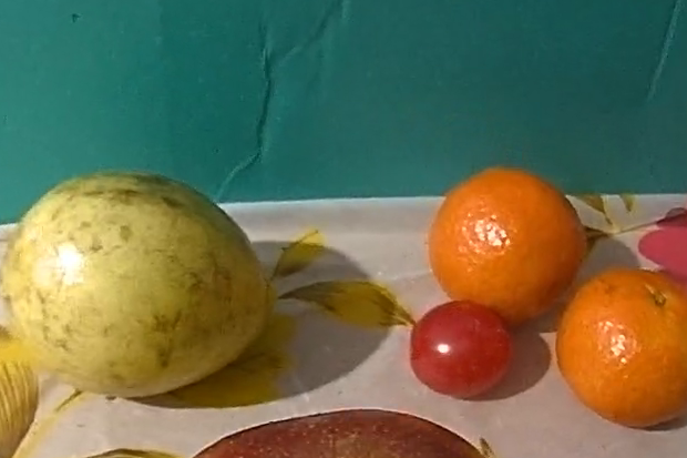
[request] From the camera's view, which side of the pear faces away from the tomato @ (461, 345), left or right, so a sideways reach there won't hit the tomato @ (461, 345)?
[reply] left
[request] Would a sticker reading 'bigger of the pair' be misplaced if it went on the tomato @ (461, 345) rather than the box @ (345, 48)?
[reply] yes
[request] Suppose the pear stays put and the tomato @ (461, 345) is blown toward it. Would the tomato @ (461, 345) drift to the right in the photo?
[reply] no
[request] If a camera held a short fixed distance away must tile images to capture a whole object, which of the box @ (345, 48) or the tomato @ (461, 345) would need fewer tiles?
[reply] the tomato
